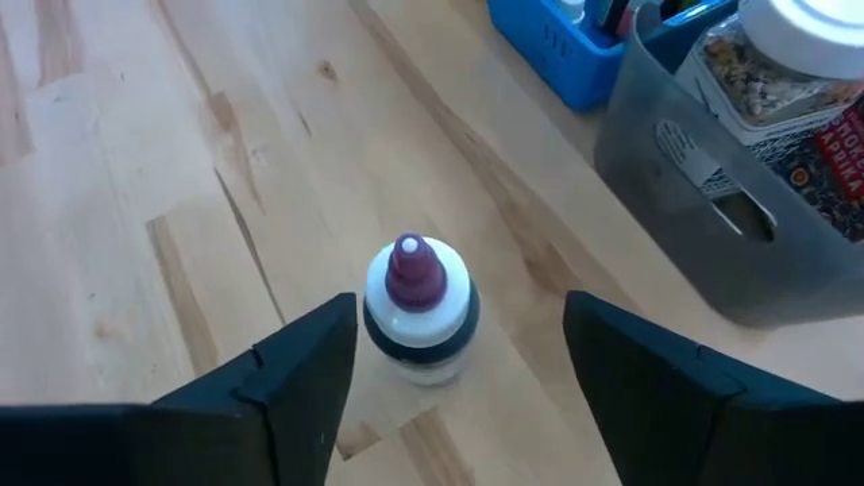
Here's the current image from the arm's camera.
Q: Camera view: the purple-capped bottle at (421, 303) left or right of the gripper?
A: Left
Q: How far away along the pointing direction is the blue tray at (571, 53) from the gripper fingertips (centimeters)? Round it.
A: ~13 cm
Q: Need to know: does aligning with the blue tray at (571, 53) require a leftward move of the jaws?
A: No
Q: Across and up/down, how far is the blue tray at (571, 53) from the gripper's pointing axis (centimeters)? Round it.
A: Right 6 cm and up 7 cm
